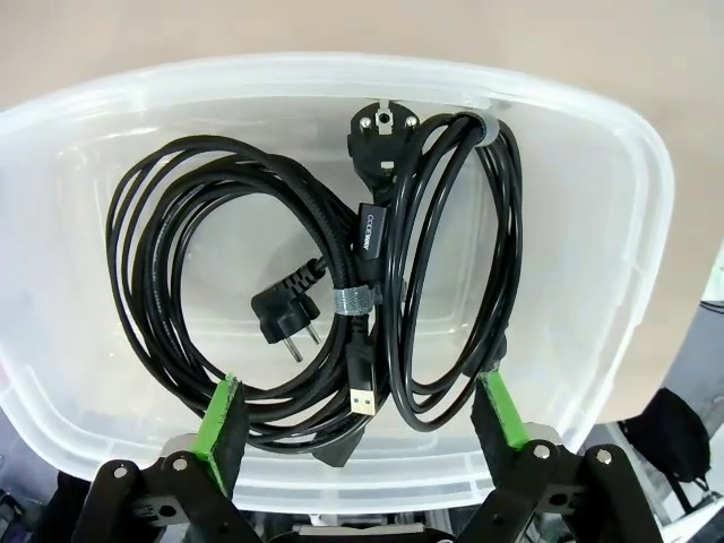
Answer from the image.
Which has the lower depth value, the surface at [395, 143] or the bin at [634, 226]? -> The bin at [634, 226].
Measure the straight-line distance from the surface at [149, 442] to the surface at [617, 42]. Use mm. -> 392 mm.
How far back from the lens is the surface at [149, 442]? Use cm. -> 22.1 cm.
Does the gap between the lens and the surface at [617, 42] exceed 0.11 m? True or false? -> True.
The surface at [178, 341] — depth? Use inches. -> 9.1 in.
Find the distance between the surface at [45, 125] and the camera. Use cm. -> 10.8 cm.
